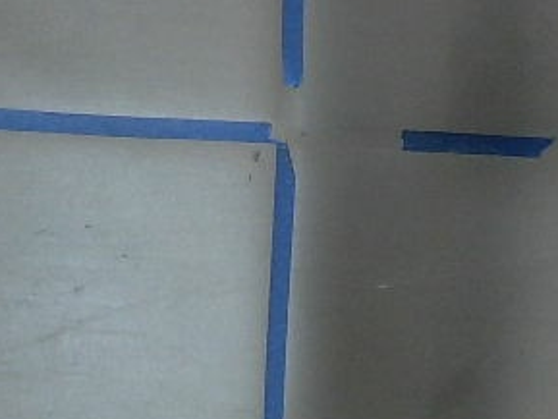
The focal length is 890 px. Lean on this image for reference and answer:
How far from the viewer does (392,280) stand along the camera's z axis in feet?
1.467

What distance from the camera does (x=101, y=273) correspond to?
45.4 centimetres

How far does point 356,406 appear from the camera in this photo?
462mm

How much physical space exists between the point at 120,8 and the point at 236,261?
134mm

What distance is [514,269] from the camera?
443mm

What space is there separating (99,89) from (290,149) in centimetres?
9.6

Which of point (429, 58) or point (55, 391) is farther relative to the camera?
point (55, 391)

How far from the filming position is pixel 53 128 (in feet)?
1.444

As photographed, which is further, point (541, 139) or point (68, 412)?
point (68, 412)

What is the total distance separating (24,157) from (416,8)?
0.665 ft

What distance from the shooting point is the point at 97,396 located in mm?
467

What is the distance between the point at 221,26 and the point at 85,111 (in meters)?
0.077

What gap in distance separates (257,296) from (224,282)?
0.018m

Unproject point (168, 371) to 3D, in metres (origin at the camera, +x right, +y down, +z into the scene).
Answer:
(-0.056, 0.083, 0.463)

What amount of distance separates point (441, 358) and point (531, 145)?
117mm

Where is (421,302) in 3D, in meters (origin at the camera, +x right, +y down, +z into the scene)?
(0.072, 0.047, 0.449)

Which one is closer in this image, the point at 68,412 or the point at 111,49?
the point at 111,49

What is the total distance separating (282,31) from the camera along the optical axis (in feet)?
1.396

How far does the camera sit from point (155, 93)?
434 millimetres

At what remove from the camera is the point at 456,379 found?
0.456 meters

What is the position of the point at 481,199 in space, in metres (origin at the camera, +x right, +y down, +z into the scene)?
(0.100, -0.005, 0.437)
